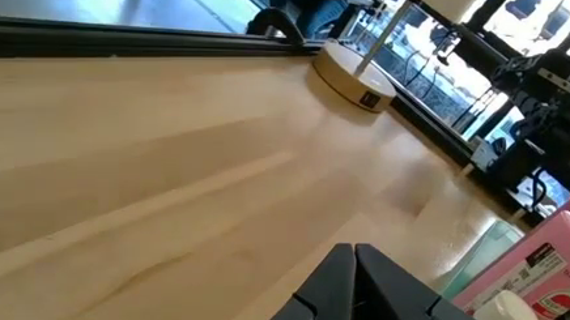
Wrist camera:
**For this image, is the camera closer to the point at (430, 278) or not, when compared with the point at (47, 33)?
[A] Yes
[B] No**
[B] No

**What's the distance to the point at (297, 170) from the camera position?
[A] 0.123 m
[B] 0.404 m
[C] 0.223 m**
[B] 0.404 m

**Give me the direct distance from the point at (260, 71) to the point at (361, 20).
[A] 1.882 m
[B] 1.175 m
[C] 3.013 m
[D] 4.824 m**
[A] 1.882 m

